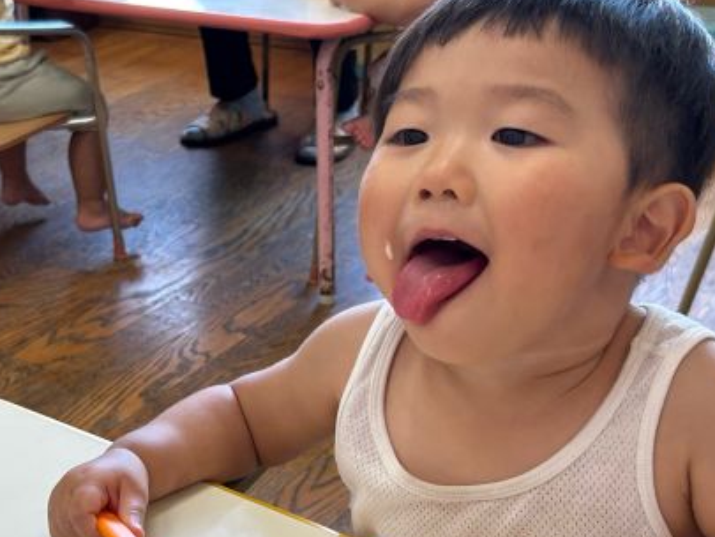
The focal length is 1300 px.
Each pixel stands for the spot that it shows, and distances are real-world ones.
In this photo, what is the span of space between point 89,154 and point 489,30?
8.13 feet

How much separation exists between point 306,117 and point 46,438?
343 centimetres

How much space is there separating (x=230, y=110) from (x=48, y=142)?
0.58 m

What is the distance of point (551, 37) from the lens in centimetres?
86

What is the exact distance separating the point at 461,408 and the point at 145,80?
3.83m

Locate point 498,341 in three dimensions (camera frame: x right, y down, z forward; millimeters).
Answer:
(87, 47, 833)

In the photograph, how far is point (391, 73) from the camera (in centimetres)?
95

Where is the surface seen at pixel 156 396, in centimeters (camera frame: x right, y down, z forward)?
(-40, 25, 254)

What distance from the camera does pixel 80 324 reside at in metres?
2.84

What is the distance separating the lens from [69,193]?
3630 mm

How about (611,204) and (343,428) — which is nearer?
(611,204)

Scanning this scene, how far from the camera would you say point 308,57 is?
4.93m

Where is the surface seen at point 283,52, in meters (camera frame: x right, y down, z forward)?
(-0.29, -0.82, 5.01)

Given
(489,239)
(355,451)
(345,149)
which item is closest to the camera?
(489,239)

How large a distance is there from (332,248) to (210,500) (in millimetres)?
2135

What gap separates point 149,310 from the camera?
2920 mm

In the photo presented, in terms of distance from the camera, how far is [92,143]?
3.23 m

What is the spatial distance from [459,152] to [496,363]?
165mm

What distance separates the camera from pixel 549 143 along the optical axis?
84cm

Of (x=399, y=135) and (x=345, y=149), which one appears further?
(x=345, y=149)

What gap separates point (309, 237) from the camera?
334 cm

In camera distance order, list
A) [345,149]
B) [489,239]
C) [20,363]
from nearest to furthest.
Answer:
[489,239] < [20,363] < [345,149]
